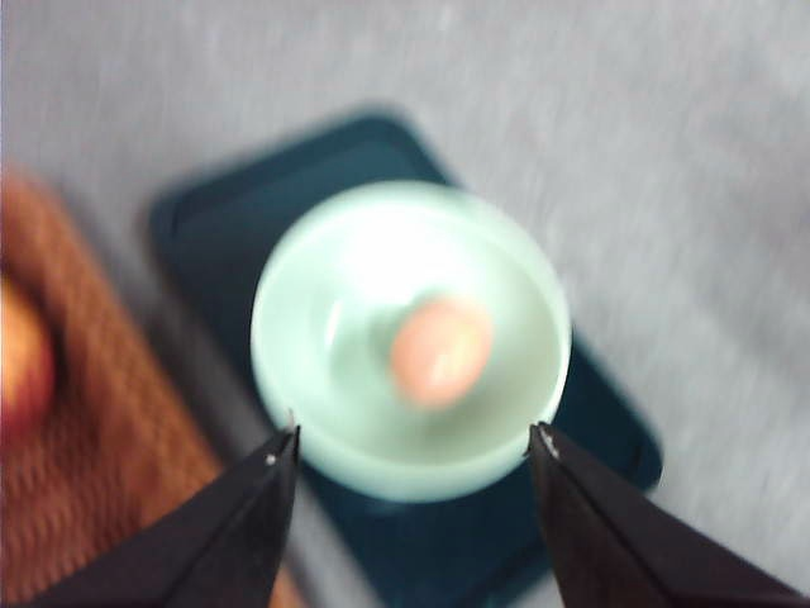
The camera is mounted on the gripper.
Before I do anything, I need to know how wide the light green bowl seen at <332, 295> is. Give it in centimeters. 13.8 cm.
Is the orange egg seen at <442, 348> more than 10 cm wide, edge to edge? No.
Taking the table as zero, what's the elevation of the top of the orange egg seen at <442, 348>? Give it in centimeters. 1.7 cm.
